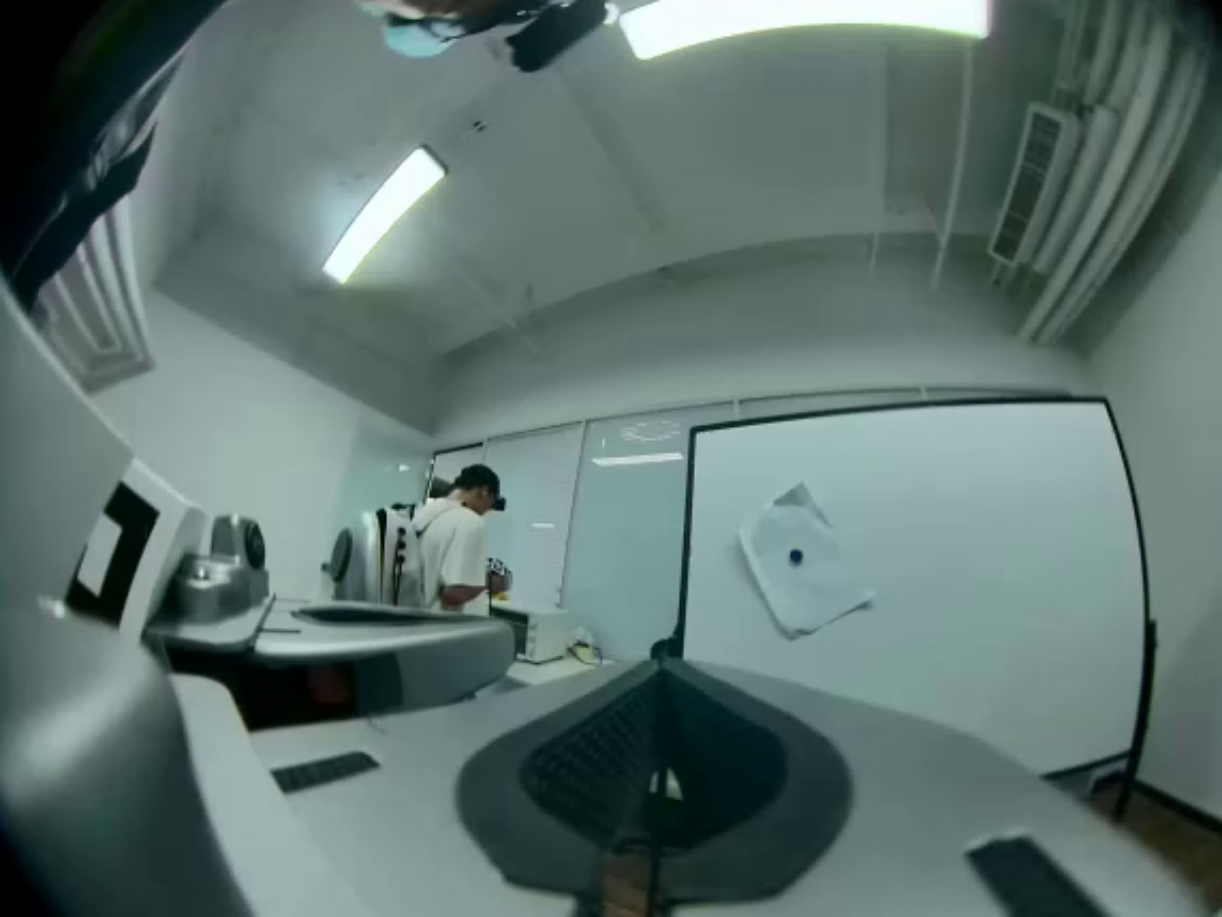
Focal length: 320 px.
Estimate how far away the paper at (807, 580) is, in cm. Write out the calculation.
True span ≈ 29.3 cm
Edge pixels: (762, 509), (832, 619)
Span in the image = √((832 - 762)² + (619 - 509)²) = 130 px
Depth = focal length · true span / span in the image = 320 · 29.3 / 130 = 72.1 cm
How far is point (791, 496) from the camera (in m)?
0.720
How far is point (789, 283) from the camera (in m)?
1.982
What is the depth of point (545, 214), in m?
1.698
